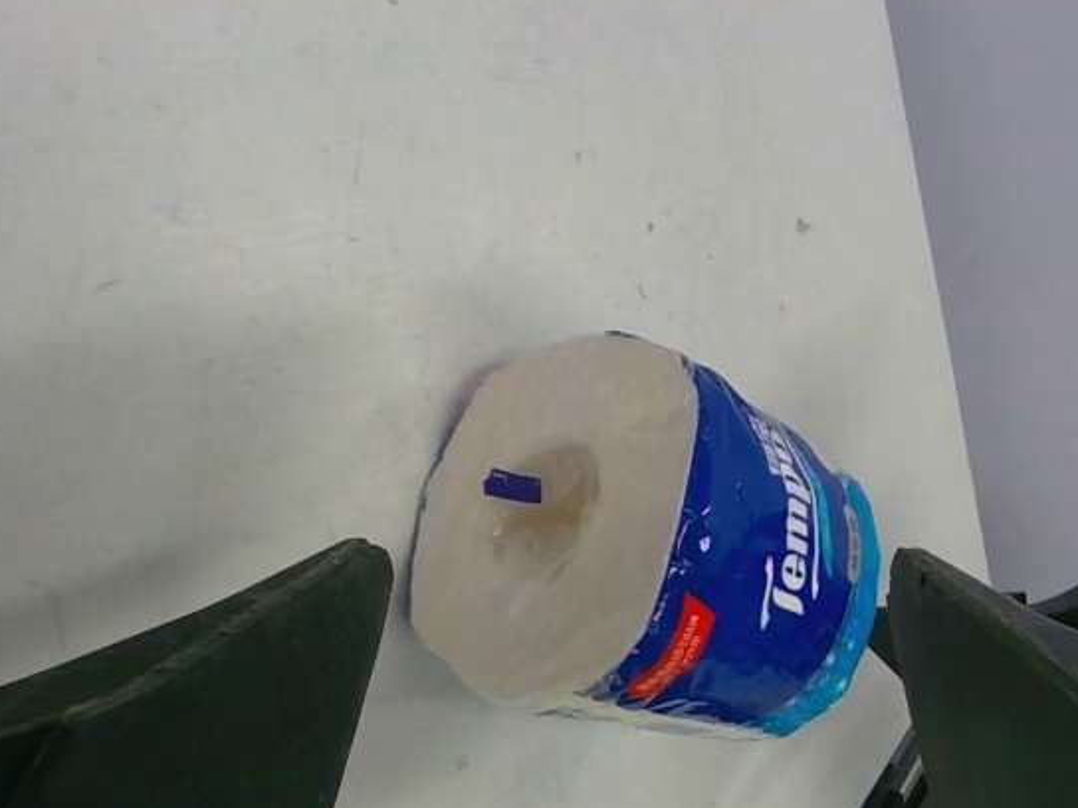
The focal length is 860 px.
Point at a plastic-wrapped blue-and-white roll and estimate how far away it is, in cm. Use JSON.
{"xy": [646, 561], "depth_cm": 20.2}
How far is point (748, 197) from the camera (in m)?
0.417
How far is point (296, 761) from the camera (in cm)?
11.4
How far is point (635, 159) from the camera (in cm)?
35.1
